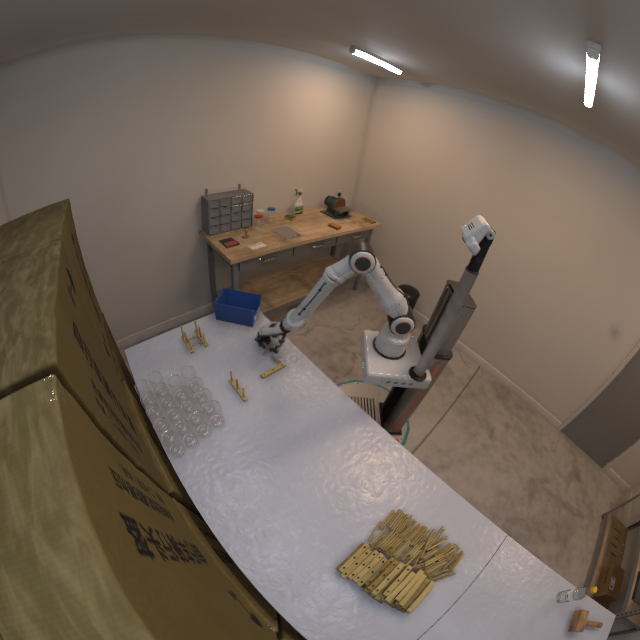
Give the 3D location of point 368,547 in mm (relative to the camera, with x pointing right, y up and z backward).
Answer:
(171, -801, -769)

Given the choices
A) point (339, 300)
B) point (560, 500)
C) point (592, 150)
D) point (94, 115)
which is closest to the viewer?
point (94, 115)

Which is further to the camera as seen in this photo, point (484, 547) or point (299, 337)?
point (299, 337)

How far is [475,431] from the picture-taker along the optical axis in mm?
2048

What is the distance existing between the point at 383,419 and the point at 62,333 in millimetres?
1742

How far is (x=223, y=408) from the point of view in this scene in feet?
3.762

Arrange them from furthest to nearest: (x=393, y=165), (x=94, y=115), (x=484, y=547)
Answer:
(x=393, y=165) → (x=94, y=115) → (x=484, y=547)

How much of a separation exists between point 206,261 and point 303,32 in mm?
1991

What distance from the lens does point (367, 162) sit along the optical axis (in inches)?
110.23

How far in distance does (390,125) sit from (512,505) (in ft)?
11.906

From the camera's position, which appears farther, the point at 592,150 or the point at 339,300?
the point at 339,300

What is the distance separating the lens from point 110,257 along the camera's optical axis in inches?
66.41

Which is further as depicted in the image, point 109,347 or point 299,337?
point 299,337

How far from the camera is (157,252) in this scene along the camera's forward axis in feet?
6.449

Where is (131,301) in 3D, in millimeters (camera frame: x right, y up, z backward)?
(-1573, 154, -2015)

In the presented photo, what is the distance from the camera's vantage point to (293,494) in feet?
2.998

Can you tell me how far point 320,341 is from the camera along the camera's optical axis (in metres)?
2.627

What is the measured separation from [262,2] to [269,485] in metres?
2.090

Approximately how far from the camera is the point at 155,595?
0.177 meters

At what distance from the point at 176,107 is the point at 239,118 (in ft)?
1.699

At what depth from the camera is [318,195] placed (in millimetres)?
2795

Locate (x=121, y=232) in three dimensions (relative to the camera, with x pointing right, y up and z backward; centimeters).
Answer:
(-144.3, 63.6, -165.3)

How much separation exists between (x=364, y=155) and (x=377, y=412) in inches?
104.00
